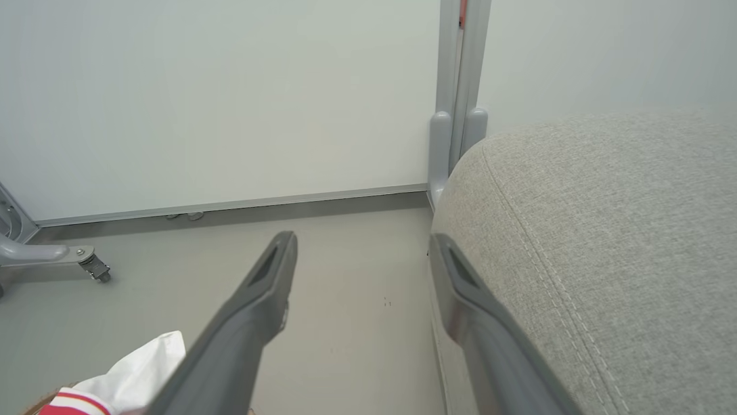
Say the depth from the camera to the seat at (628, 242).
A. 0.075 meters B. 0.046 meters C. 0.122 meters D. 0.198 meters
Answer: D.
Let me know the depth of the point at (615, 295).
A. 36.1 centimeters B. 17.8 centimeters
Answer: B.
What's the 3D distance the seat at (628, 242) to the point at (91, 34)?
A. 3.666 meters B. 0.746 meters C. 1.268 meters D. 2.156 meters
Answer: B.
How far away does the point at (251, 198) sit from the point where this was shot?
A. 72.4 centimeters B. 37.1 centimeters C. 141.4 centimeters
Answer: A.
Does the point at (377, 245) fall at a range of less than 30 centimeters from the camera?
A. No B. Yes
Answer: A.
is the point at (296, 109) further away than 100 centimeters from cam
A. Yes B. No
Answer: B.
